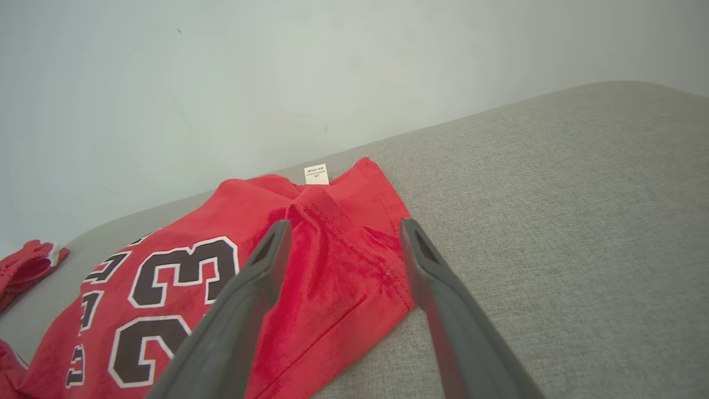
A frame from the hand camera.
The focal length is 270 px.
So how far away from us is the point at (204, 334) in this picture (millimeters)?

About 62 mm.

What's the camera's distance to the point at (119, 73) (millimeters)?

About 507 mm.

Can you tell how far the point at (93, 233) is from the camera (millimeters)?

About 478 mm.

